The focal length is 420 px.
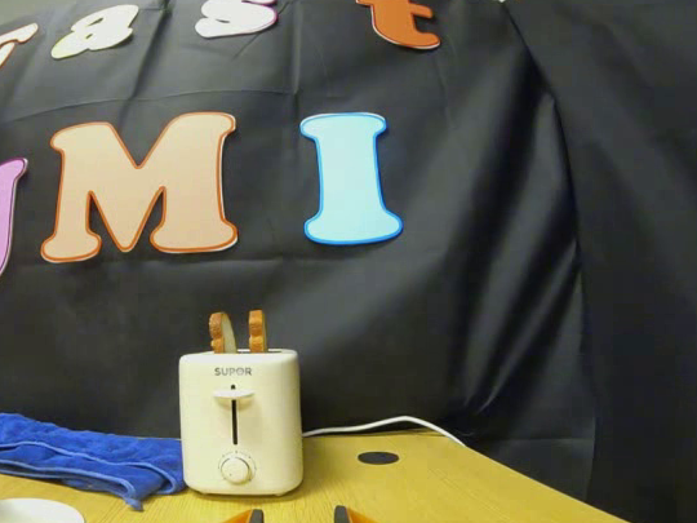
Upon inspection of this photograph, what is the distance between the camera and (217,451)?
0.37 metres

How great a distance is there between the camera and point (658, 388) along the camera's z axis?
48.2cm

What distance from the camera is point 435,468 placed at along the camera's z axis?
1.515ft

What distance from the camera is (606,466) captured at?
52.7 cm

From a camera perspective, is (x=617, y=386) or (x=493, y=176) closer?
(x=617, y=386)

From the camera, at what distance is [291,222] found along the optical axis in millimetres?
744

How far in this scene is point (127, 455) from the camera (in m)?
0.40

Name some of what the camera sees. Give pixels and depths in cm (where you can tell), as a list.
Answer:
- cream toaster [239, 421]: 37.6 cm
- blue towel [71, 460]: 34.6 cm
- white cord [381, 422]

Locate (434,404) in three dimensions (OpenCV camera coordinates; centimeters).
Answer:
(15.1, 27.0, 65.6)

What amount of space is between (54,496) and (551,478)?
76.0 centimetres

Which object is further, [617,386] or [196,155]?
[196,155]

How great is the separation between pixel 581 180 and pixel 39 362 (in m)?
1.11

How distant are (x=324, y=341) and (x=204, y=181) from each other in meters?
0.40

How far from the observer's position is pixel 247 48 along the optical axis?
84.1cm

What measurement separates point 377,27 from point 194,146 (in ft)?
1.99

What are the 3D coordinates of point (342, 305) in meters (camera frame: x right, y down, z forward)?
(-0.009, 0.083, 0.693)

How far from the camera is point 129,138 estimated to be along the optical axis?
2.386ft
